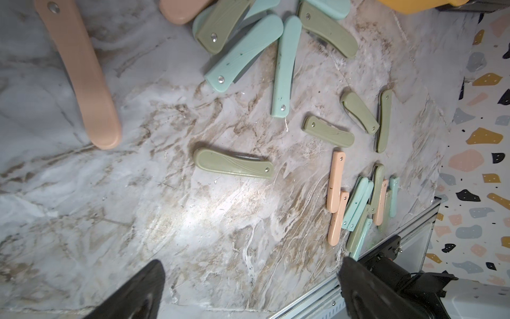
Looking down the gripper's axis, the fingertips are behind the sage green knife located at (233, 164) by 0.12 m.
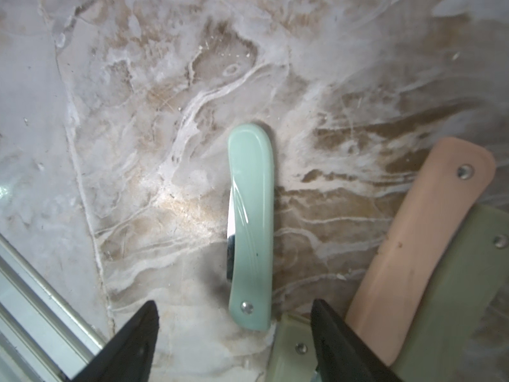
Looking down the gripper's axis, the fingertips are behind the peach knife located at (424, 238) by 0.01 m.
